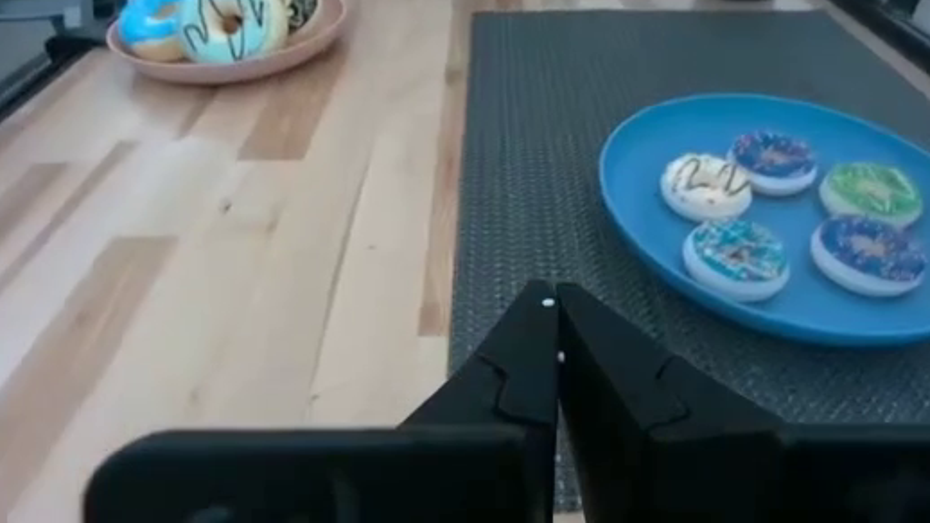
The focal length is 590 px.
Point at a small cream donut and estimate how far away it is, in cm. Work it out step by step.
Position in the image: (704, 184)
Opposite edges: (661, 186), (749, 186)
Span in the image = 749 - 661 = 88 px
Actual span: about 4.6 cm
Depth = focal length * actual span / span in the image = 590 * 4.6 / 88 = 30.8 cm
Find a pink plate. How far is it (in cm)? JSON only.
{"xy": [318, 35], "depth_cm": 50.3}
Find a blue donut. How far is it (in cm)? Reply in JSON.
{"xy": [149, 35], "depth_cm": 46.2}
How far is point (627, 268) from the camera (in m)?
0.30
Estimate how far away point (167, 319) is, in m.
0.28
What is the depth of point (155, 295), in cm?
28.8
